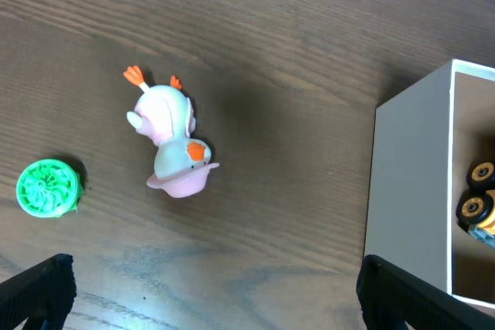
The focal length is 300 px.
(1) To place the pink duck toy @ 171,150 at the green round toy @ 49,187, which direction across the image would it travel, left or right?
Solution: left
(2) Moving the gripper 23 cm ahead, are its fingertips left short of the pink duck toy @ 171,150?
Solution: no
